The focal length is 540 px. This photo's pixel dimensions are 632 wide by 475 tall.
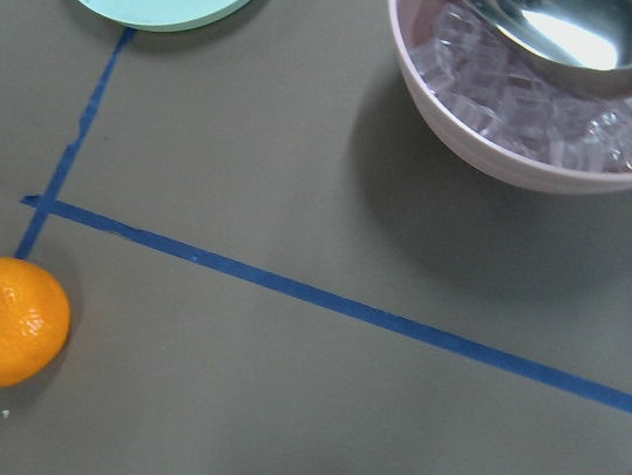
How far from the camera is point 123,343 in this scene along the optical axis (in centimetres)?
34.0

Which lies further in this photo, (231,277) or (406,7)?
(231,277)

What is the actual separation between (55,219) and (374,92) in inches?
9.19

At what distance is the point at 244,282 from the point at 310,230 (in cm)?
5.3

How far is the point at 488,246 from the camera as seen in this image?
13.37 inches

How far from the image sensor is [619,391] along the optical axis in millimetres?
313

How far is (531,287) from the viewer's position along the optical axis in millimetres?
331

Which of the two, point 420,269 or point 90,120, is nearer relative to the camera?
point 420,269

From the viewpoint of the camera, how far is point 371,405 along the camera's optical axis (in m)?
0.321

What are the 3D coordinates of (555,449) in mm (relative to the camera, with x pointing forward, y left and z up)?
(308, -135, -120)

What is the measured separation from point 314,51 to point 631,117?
0.205 meters

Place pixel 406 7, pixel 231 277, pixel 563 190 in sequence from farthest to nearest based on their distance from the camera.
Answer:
pixel 231 277 → pixel 406 7 → pixel 563 190

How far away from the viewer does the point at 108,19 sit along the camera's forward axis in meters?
0.401

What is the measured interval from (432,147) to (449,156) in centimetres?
1.3

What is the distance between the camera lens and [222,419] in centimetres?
32.5

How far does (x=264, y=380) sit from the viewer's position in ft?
1.078

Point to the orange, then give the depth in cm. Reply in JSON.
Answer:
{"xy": [1, 319], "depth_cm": 29.9}

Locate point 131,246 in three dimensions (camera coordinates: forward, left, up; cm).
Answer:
(35.6, 12.1, -0.6)
